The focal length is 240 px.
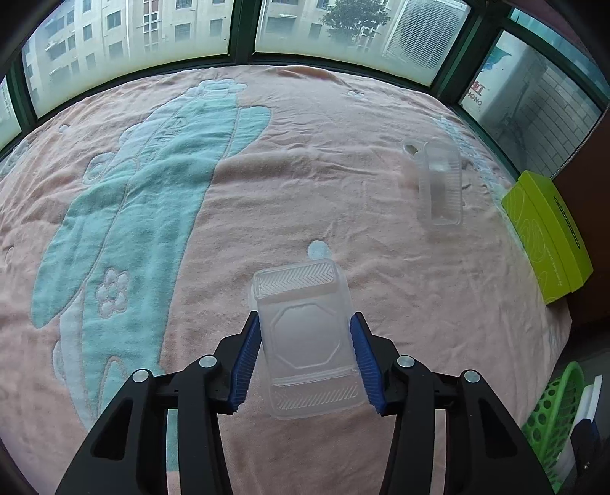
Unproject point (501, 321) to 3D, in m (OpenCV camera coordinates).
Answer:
(0.221, 0.070, 0.187)

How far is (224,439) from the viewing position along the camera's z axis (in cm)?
10.9

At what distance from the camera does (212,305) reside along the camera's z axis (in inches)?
5.86

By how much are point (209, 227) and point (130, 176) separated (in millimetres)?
121

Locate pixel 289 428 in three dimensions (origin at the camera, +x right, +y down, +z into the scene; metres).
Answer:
(-0.009, 0.107, 0.120)

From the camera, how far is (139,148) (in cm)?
20.4

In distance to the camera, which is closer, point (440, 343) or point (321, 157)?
point (440, 343)

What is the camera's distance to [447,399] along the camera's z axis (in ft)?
0.197

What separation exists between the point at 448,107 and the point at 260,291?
2.664ft

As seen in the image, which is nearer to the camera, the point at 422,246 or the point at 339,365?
the point at 339,365

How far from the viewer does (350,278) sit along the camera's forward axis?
0.178 meters

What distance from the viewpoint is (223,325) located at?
0.473ft

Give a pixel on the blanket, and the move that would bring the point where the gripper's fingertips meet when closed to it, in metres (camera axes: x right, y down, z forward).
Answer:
(381, 305), offset (0.060, 0.001, 0.042)

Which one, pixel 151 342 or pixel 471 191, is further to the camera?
pixel 471 191

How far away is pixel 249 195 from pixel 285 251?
0.207 feet

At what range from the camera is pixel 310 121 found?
274mm

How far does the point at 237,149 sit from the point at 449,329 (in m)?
0.273

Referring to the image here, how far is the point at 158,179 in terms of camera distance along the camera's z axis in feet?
0.609
